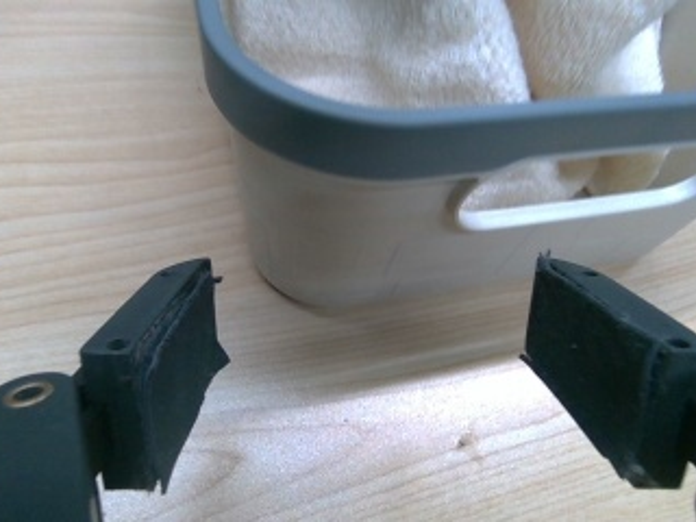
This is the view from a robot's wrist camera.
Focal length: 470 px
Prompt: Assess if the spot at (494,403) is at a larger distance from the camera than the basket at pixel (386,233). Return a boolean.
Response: True

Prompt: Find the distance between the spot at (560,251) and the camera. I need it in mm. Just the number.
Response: 163

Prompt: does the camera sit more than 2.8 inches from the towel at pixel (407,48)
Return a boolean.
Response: True

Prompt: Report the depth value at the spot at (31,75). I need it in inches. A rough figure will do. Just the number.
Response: 8

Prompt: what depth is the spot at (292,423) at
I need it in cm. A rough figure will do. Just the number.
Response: 14

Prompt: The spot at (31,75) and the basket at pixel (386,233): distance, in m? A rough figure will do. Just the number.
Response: 0.19

